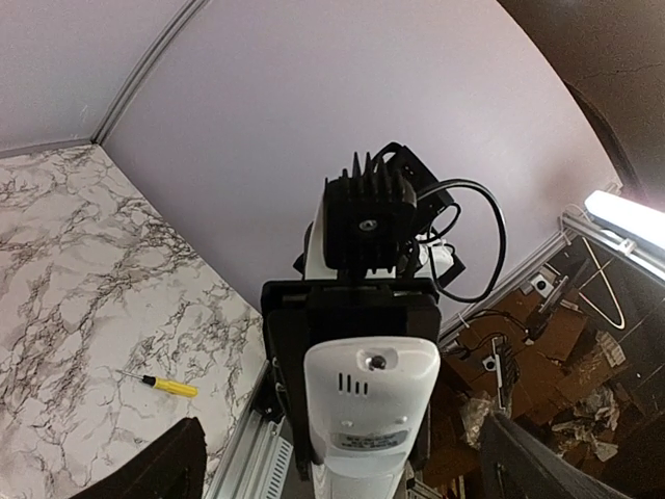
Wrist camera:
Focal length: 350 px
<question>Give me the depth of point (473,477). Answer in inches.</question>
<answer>about 88.8 inches</answer>
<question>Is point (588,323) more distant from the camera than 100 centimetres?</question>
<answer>yes</answer>
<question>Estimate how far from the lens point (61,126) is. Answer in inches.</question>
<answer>about 24.0 inches</answer>
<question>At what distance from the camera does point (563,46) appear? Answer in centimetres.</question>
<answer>about 179.6 centimetres</answer>
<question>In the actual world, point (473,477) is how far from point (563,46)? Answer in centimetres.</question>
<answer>about 326.9 centimetres</answer>
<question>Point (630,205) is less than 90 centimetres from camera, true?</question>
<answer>yes</answer>
